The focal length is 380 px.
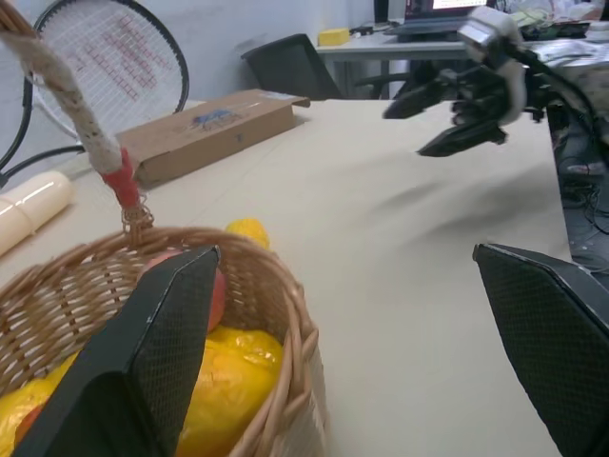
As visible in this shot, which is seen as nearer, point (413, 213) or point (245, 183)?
point (413, 213)

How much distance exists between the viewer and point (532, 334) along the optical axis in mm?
77

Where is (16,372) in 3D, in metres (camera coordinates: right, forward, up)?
(-0.172, 0.226, -0.085)

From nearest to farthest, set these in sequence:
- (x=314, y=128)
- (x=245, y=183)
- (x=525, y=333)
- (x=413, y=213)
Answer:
(x=525, y=333), (x=413, y=213), (x=245, y=183), (x=314, y=128)

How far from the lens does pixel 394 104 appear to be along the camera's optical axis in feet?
1.266

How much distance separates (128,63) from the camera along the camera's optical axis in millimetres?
770

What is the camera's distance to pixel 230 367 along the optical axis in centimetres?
17.3

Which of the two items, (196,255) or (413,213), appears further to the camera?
(413,213)

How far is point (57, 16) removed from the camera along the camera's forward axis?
2.100 feet

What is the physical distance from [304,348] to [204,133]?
491mm

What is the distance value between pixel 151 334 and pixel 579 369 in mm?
73

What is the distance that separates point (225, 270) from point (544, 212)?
319 millimetres

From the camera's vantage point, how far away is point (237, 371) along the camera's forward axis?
0.172m

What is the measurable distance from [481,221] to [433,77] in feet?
0.488

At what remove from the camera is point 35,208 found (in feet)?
1.601

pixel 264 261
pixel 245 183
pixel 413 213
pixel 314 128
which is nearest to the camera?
pixel 264 261

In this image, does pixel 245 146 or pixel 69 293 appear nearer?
pixel 69 293

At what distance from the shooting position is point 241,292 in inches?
10.15

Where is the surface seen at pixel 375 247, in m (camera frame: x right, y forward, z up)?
(0.070, 0.363, -0.015)

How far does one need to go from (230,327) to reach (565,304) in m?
0.230

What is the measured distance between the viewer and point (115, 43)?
0.741 metres

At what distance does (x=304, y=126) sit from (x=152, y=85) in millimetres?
376

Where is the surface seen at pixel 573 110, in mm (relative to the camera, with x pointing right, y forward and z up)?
(234, 319, 105)
